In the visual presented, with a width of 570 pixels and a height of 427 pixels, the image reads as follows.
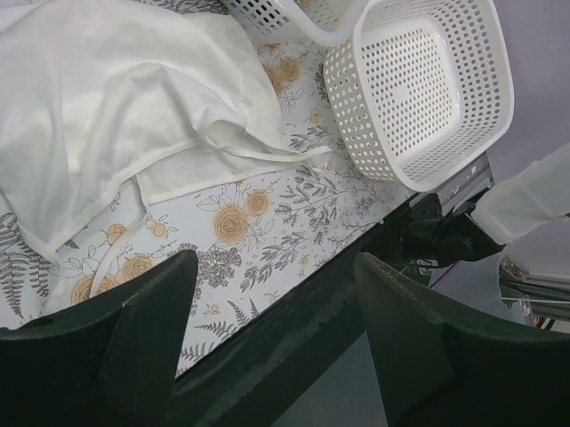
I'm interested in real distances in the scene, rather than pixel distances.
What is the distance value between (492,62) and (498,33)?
0.142 feet

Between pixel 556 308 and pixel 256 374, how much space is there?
2.081 ft

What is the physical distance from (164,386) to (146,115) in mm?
264

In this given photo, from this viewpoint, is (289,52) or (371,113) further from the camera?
(289,52)

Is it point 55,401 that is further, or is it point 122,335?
point 122,335

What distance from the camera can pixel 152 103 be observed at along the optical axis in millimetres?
316

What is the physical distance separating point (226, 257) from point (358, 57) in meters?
0.258

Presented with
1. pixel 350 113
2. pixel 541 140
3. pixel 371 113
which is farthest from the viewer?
pixel 541 140

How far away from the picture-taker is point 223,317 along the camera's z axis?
377 mm

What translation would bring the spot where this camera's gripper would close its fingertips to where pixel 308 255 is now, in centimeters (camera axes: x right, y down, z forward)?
(4.0, 3.1, 29.3)

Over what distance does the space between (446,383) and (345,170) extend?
427 mm

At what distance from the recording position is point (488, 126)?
577mm

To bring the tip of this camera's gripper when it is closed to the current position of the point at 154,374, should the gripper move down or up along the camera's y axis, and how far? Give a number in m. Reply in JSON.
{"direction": "down", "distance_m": 0.028}

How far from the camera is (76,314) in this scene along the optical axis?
80 millimetres

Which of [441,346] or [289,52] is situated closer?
[441,346]

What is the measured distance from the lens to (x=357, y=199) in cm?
49.3

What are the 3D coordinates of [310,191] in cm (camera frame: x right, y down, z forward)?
(4.1, -3.2, 44.5)

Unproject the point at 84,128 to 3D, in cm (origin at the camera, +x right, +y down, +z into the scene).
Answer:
(-15.7, -7.2, 28.0)

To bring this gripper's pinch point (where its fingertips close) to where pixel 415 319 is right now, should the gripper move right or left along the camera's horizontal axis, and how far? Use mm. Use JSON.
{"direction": "right", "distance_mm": 34}

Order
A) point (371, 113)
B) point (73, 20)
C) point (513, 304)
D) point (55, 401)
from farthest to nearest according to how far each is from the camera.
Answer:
point (513, 304)
point (371, 113)
point (73, 20)
point (55, 401)

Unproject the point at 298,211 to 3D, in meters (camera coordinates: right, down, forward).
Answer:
(0.026, -0.007, 0.435)

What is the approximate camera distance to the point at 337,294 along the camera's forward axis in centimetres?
47.1

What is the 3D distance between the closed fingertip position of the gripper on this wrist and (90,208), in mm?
206

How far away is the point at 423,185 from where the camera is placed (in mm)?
434

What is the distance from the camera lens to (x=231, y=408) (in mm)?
381

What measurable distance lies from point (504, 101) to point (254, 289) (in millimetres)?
520

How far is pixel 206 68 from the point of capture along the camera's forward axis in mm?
339
